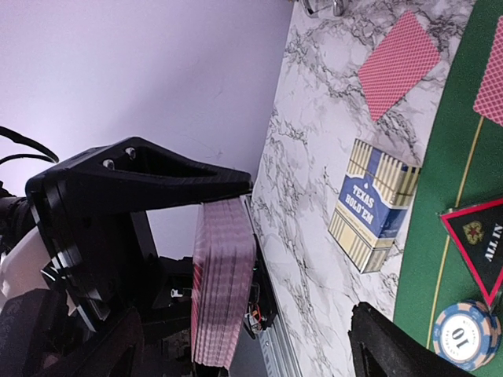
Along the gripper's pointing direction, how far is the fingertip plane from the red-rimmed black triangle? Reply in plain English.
Approx. 2.3 centimeters.
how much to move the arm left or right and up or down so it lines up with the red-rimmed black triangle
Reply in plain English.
Translate 11.9 centimeters to the right and 2.2 centimeters up.
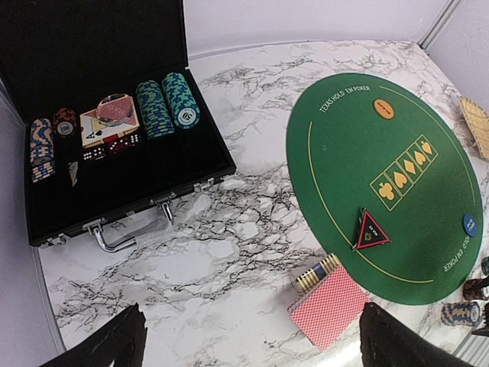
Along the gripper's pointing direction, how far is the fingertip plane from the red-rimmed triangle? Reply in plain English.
Approx. 21.8 centimeters.
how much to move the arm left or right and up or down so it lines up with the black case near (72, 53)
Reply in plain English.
Translate 25.7 centimeters to the left and 15.0 centimeters up.
